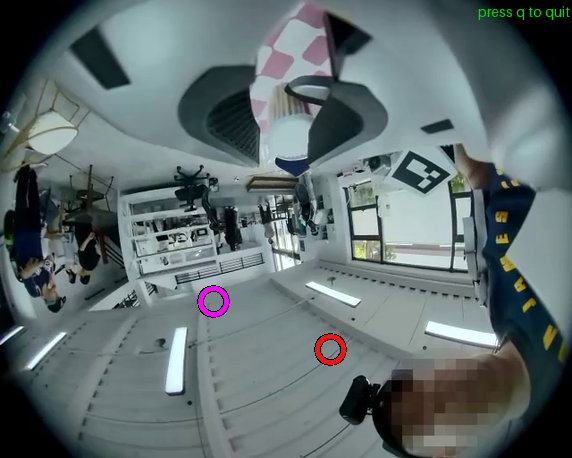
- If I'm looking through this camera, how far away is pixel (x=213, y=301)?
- 9.8 feet
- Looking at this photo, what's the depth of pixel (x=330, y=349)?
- 4.6 feet
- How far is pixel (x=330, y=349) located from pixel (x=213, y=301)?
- 9.6 feet
